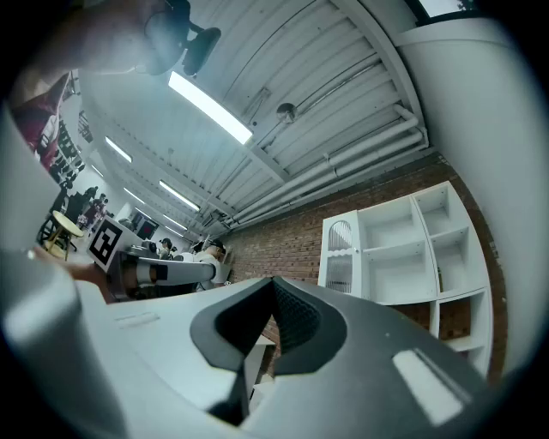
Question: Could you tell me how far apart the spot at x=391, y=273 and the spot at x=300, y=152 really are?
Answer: 5.4 feet

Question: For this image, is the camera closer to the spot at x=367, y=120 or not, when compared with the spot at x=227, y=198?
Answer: yes

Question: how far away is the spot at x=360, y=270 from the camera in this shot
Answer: 2.2 feet

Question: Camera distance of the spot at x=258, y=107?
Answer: 4.1 feet

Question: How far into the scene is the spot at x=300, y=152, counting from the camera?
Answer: 5.4 feet

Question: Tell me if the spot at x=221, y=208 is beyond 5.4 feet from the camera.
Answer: yes

